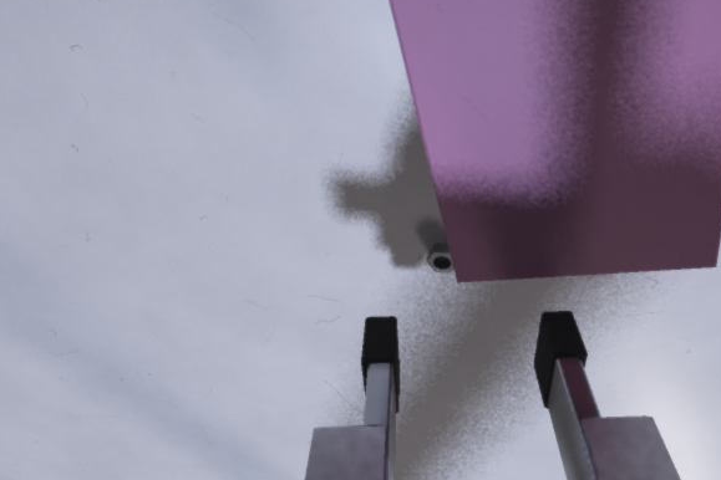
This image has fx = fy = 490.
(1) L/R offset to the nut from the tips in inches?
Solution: Left 0.3 in.
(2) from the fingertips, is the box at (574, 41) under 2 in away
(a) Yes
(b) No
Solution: (b) No
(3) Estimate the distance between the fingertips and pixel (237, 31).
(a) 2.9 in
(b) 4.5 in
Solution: (b) 4.5 in
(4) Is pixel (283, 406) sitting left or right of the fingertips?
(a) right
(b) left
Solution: (b) left
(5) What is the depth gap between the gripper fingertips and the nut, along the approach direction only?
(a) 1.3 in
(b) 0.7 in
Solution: (a) 1.3 in
